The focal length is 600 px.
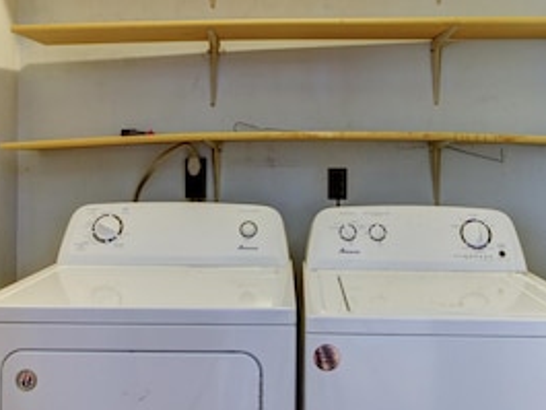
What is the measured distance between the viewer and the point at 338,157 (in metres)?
2.19

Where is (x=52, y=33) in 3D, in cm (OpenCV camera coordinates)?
(-74, -58, 200)

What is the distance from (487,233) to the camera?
1.91m

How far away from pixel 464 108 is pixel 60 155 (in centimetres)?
152

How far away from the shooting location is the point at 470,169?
7.08 feet

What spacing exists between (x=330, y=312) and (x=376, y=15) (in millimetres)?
1211

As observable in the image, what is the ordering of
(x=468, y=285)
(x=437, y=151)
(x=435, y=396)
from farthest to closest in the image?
(x=437, y=151) > (x=468, y=285) > (x=435, y=396)

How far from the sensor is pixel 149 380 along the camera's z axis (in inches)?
55.7

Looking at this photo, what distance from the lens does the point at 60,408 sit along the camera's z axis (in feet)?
4.69

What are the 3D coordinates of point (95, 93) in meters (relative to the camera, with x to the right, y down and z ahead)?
(-0.66, -0.43, 2.26)

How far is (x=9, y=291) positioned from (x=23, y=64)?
1025mm

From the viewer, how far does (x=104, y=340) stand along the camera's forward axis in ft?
4.66

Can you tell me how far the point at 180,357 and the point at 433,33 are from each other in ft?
4.33

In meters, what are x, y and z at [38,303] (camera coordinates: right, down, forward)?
(-0.55, 0.23, 1.47)

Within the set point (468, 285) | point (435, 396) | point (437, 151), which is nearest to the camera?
point (435, 396)

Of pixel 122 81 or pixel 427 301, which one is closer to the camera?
pixel 427 301

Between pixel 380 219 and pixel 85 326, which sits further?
pixel 380 219

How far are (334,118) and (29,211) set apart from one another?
3.94 feet

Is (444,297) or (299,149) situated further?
(299,149)

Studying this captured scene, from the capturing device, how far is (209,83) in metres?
2.21

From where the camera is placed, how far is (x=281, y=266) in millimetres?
1916

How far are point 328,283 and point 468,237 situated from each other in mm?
516

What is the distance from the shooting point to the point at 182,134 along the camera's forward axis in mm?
2020
